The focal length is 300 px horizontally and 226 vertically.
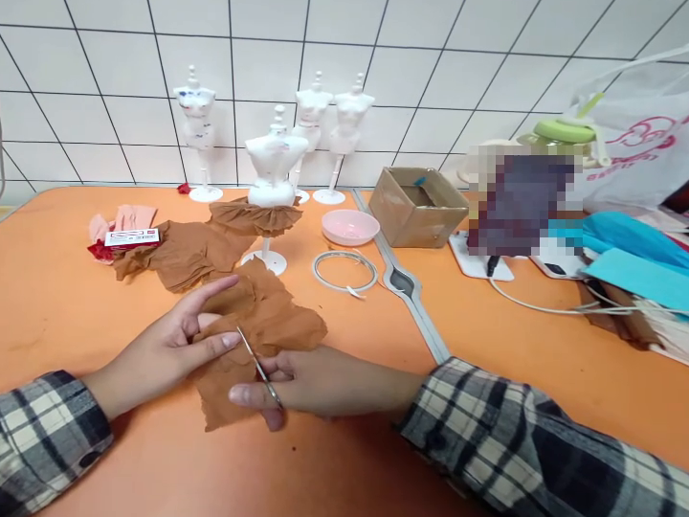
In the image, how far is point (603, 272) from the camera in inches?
19.03

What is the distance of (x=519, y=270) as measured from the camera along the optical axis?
50.5 centimetres

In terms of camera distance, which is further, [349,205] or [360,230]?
[349,205]

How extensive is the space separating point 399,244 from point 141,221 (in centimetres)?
40.9

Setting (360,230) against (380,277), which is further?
(360,230)

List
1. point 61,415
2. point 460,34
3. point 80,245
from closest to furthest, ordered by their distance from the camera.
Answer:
point 61,415 → point 80,245 → point 460,34

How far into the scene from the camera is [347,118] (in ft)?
1.346

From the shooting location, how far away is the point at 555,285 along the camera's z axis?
498 mm

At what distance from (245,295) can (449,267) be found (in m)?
0.298

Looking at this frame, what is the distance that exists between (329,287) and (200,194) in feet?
1.091

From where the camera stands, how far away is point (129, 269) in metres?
0.331

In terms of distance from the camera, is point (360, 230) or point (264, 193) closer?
point (264, 193)

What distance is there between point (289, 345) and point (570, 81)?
0.654 meters

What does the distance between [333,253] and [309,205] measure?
0.526 feet

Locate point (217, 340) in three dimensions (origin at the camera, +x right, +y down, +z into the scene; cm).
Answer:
(-10.9, 9.3, 25.1)

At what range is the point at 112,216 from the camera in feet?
1.354

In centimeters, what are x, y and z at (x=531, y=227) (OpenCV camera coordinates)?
(24.1, -5.8, 45.7)

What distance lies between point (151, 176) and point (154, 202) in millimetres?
94

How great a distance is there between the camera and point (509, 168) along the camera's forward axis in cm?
43.3

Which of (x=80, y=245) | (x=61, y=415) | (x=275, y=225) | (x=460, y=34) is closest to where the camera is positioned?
(x=61, y=415)

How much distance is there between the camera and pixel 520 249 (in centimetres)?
45.7

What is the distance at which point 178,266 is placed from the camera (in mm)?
358

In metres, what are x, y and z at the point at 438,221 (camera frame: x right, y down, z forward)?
(0.124, -0.070, 0.442)
